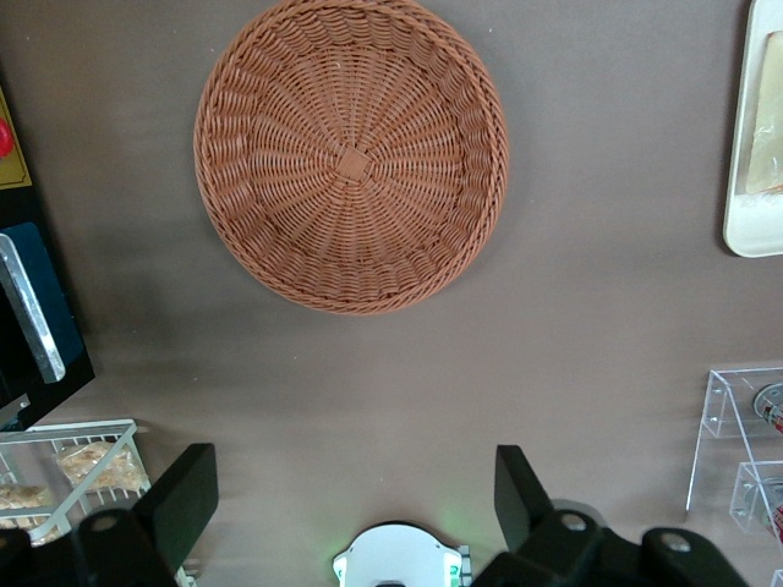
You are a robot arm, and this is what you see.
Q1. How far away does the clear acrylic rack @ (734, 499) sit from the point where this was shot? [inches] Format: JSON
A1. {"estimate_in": 23.5}

